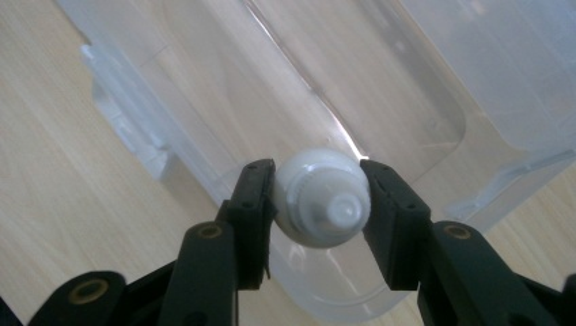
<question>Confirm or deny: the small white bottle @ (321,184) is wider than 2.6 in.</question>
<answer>no</answer>
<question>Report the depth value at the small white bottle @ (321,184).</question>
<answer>The camera is 8.2 cm from the small white bottle @ (321,184).</answer>
